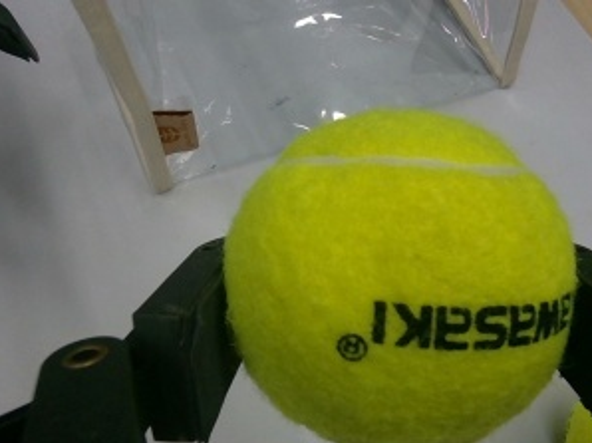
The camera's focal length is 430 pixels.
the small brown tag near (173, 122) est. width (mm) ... 17
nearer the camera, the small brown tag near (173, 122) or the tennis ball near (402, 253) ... tennis ball
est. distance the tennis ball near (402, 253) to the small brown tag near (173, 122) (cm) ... 18
